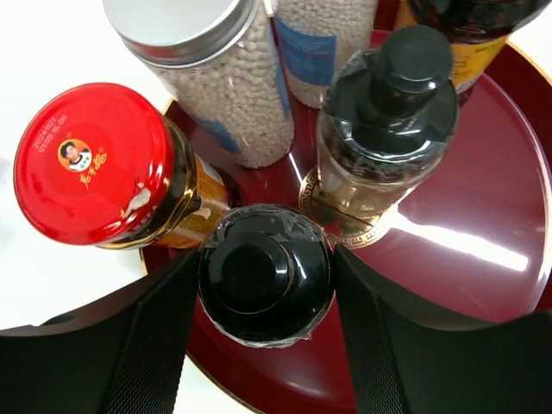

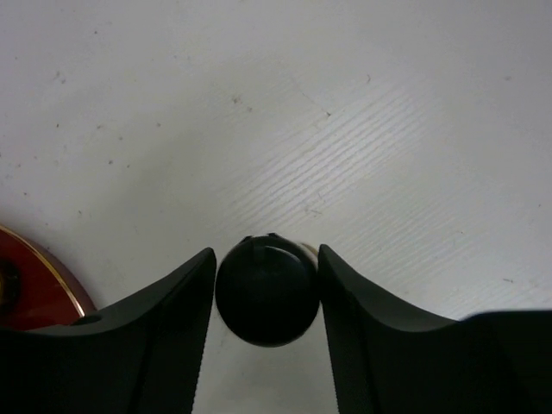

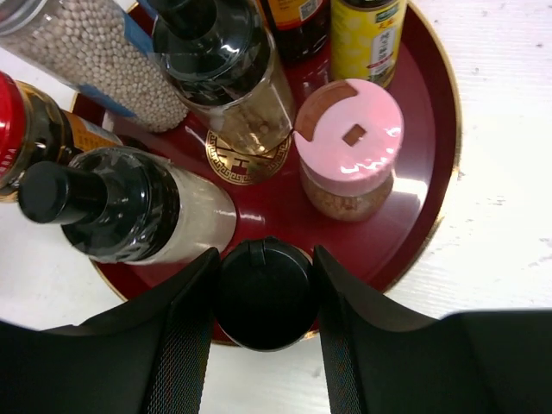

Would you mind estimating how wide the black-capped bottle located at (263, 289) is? Roughly 3.6 cm.
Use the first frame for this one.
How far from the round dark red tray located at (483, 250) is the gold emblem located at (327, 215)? Roughly 10.8 cm.
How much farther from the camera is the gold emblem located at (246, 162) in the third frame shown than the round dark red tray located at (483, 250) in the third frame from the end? 4.0 cm.
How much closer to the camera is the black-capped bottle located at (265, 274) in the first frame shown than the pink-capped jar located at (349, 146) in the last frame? 3.4 cm.
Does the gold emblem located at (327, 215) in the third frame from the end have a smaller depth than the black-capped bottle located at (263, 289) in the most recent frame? No.
